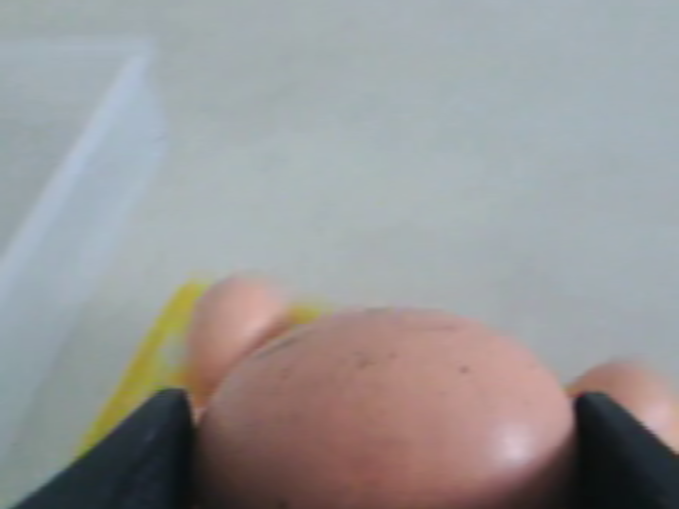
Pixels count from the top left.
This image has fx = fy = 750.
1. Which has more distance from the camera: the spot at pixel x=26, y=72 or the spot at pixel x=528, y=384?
the spot at pixel x=26, y=72
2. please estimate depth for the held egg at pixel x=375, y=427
94 mm
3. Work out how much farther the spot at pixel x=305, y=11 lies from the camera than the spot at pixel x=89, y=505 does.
404 mm
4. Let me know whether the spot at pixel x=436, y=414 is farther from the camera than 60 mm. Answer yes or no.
yes
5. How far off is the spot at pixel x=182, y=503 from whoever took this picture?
112 mm
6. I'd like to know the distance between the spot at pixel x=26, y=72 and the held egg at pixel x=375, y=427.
501 mm
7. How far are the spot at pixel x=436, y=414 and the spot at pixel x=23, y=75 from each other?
503 mm
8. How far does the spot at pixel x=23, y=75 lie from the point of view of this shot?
524 mm
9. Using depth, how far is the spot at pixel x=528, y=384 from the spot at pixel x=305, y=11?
426 mm
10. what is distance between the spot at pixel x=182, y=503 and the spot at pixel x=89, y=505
29 mm
